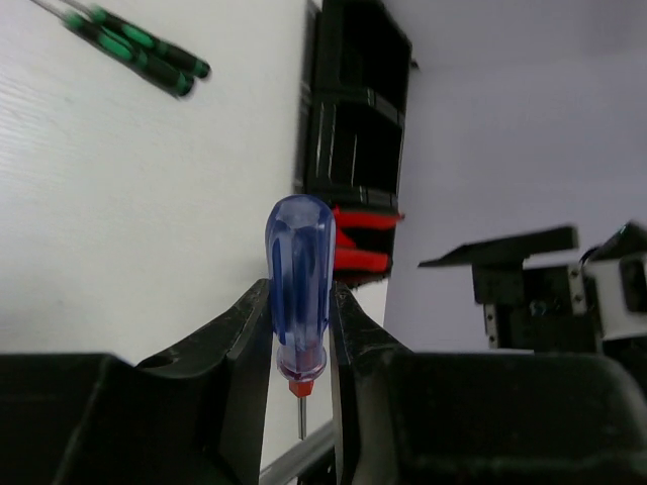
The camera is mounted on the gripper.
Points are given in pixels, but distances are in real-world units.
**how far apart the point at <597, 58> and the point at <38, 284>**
Roughly 924 mm

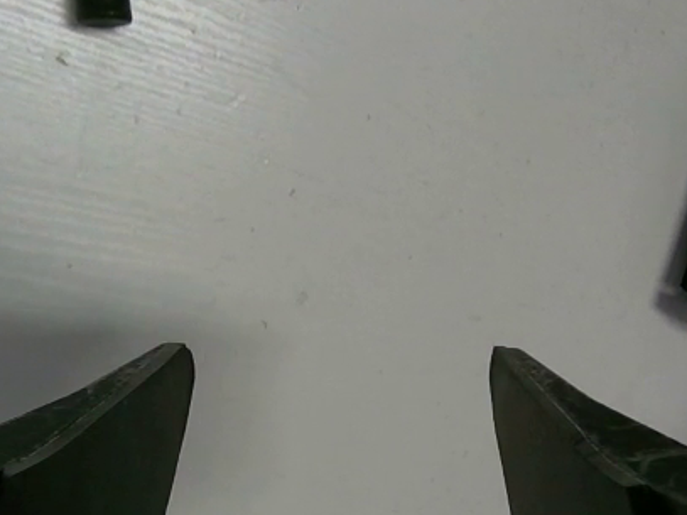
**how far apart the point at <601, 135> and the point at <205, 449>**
Roughly 261 mm

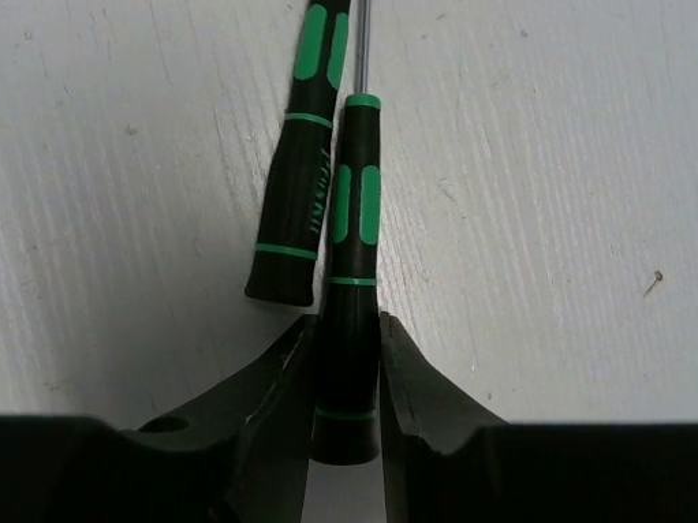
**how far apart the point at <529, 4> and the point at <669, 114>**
Roughly 58 mm

